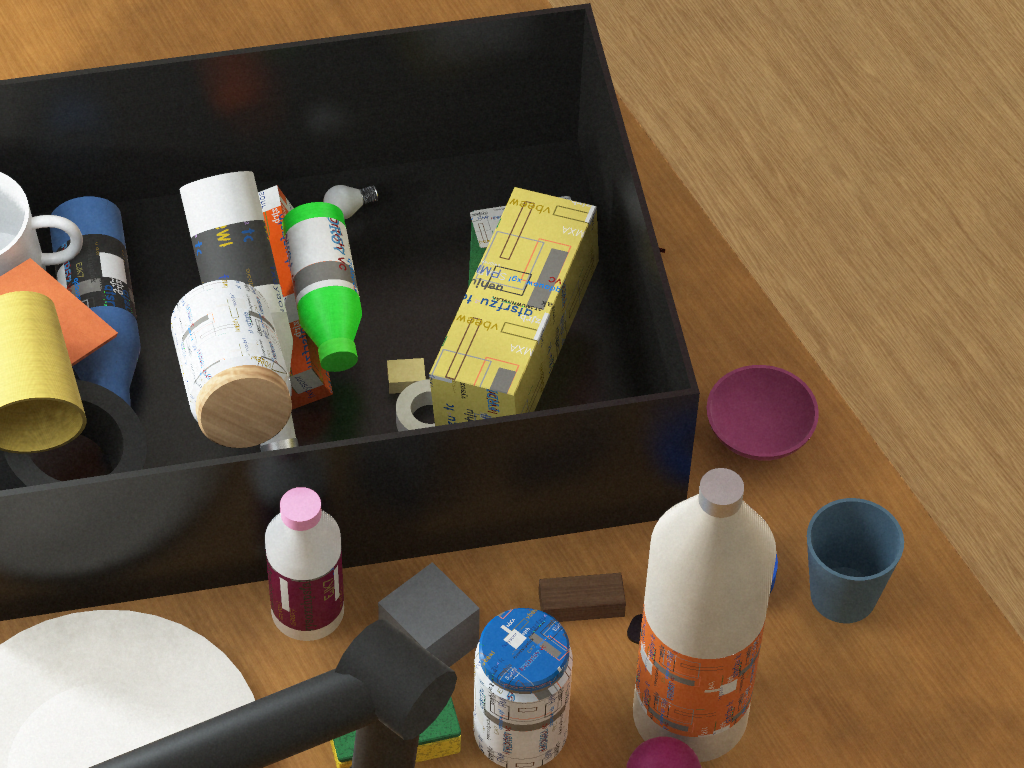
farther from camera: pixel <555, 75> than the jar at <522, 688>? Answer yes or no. Yes
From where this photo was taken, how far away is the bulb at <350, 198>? 251 centimetres
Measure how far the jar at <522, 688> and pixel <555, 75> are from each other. 61 centimetres
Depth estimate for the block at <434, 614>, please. 225 centimetres
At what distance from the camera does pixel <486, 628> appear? 215 centimetres
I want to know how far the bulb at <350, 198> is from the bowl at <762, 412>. 39 centimetres
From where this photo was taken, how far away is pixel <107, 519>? 221 centimetres
